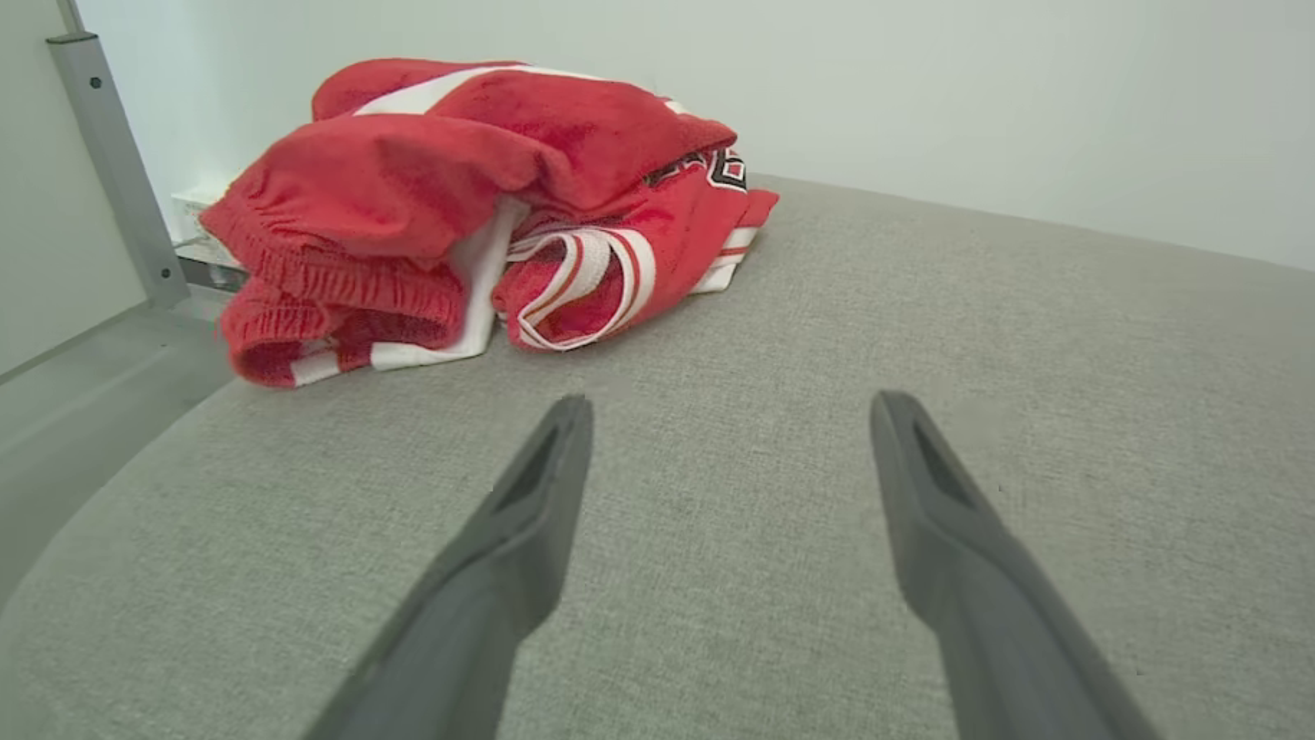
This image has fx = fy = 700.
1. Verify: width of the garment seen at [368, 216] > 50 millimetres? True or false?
true
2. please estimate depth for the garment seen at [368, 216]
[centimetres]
approximately 25.5 centimetres
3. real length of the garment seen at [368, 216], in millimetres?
approximately 239 millimetres
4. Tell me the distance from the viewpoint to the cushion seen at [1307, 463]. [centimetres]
approximately 26.8 centimetres
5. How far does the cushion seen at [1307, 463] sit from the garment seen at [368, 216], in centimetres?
approximately 37.4 centimetres
